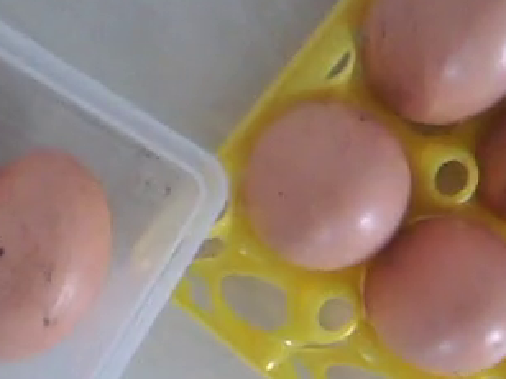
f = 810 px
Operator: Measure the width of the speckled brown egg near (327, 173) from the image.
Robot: 1.6 inches.
